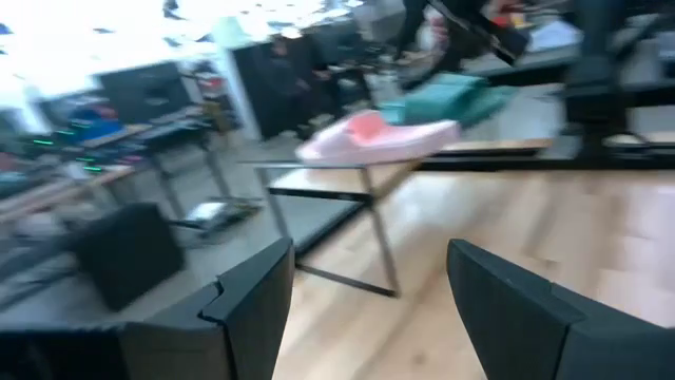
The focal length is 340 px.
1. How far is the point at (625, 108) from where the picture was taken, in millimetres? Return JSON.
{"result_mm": 547}
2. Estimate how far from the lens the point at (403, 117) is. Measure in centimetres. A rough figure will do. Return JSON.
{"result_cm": 54}
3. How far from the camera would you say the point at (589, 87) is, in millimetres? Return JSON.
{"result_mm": 544}
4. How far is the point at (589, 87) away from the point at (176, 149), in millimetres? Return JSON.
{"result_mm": 3087}
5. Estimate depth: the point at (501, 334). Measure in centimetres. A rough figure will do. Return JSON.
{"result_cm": 8}
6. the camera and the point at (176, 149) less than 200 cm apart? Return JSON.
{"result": false}
